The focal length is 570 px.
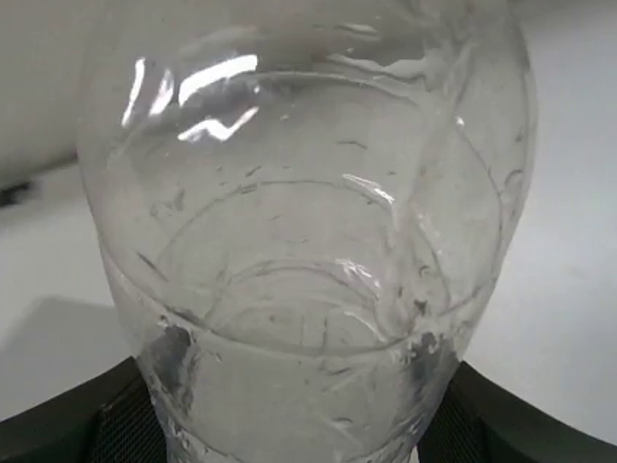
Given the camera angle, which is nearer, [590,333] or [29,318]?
[590,333]

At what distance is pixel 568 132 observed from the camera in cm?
49.4

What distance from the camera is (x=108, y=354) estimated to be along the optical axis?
2.405ft

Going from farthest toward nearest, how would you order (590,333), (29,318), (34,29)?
(29,318) → (34,29) → (590,333)

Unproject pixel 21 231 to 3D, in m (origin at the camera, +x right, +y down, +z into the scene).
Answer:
(-0.439, 0.001, 0.881)

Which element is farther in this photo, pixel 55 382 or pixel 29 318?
pixel 29 318

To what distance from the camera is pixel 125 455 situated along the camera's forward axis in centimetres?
9.3

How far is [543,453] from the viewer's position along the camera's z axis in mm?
66

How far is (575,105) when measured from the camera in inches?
19.52

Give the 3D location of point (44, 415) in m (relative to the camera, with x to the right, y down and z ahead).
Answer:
(-0.041, 0.029, 0.087)

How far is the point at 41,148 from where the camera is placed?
2.651ft

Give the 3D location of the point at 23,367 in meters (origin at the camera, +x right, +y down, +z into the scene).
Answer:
(-0.412, 0.198, 0.819)

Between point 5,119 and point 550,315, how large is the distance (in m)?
0.664

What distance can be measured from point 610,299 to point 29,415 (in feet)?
1.520

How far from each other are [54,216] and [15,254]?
0.102 m

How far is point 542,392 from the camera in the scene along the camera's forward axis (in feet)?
1.508

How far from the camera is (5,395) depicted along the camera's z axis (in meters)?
0.832

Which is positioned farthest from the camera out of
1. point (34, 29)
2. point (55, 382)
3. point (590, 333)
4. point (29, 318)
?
point (29, 318)

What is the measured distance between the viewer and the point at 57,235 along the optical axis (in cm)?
83.2

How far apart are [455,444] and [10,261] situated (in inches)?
36.47

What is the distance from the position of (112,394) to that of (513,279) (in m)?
0.449

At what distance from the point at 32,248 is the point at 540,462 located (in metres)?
0.909

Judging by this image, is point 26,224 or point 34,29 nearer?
point 34,29
